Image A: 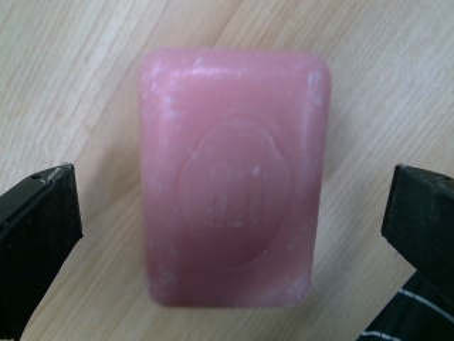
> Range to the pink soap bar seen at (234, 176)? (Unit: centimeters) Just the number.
8.3
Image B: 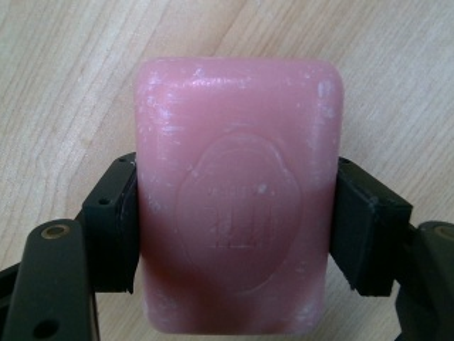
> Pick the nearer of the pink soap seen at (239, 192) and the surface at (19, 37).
pink soap seen at (239, 192)
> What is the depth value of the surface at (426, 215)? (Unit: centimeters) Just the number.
11.6
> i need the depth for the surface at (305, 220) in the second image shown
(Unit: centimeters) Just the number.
7.2
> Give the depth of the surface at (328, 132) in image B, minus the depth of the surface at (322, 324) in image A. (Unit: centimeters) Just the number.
-6.5
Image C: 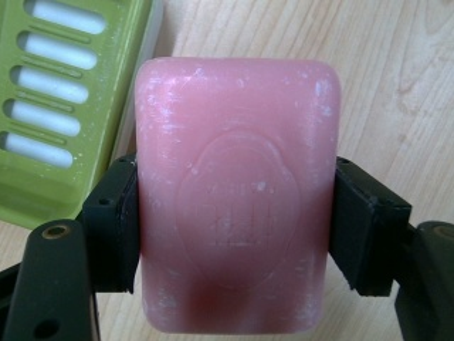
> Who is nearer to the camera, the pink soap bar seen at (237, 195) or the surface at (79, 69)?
pink soap bar seen at (237, 195)
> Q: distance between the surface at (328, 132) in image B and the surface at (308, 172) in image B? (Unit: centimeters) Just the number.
1.0
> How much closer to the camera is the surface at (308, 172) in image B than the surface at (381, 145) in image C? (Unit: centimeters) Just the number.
9.6
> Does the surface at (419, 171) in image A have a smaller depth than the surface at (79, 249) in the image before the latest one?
Nope
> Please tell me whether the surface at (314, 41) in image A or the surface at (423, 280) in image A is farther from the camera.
surface at (423, 280) in image A
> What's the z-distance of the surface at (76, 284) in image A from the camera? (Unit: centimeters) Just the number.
11.8
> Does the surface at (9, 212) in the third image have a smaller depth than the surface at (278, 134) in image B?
Nope
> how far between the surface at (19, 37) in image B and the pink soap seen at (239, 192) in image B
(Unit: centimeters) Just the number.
8.5
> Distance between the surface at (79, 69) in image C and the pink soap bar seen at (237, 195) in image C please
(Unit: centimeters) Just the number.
12.1
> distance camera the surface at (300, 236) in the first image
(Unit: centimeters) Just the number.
8.9
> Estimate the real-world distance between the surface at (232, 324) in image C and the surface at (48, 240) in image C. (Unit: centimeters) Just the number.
4.8
